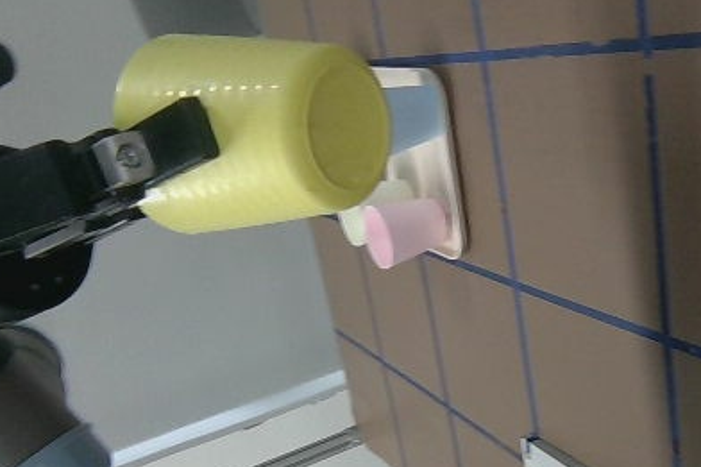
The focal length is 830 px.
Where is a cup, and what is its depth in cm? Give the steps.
Position in the image: (405, 228)
Endpoints: (368, 237), (448, 227)
Span in pixels = sqrt((448 - 368)**2 + (237 - 227)**2) = 81 px
Physical span ~ 9.5 cm
Depth = focal length * physical span / span in pixels = 830 * 9.5 / 81 = 97.3 cm
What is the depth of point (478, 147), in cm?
87.6
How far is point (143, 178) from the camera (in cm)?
27.3
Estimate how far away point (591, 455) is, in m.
0.880
